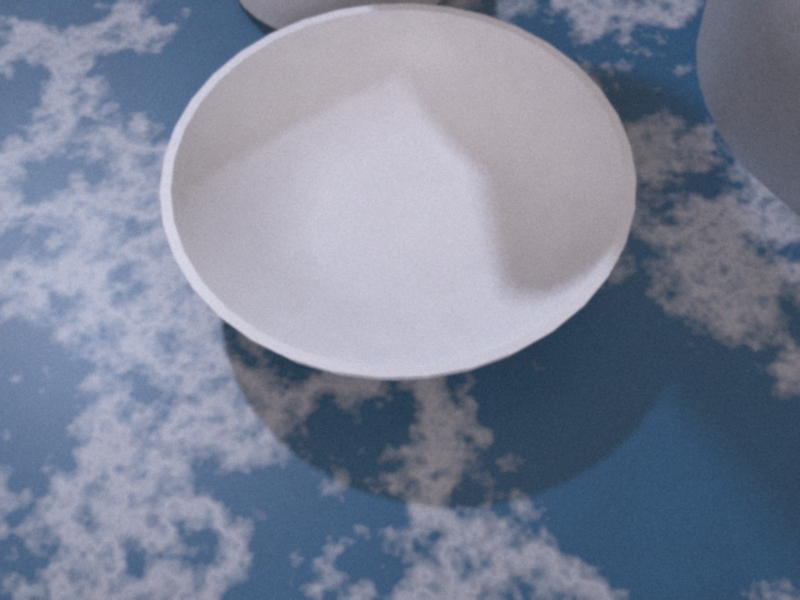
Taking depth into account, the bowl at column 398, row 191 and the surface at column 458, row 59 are 4.8 cm apart.
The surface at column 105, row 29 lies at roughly 37.6 cm from the camera.
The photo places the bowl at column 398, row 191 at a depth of 32.9 cm.
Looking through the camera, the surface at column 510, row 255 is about 31.5 cm away.
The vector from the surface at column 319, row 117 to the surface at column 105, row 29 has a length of 9.7 cm.
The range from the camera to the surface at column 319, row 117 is 33.7 cm.
